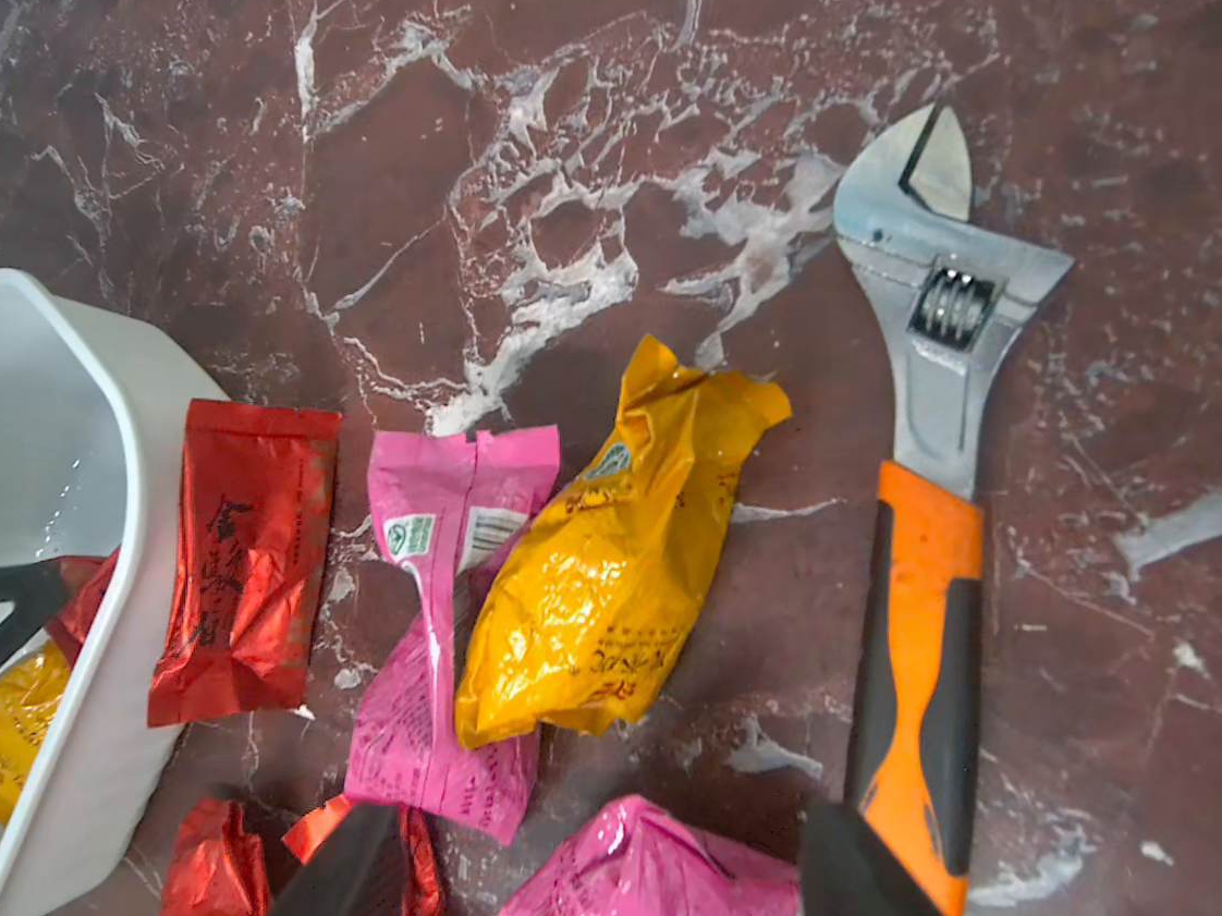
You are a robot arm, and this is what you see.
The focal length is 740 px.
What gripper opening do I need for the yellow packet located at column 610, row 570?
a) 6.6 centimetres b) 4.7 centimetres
b)
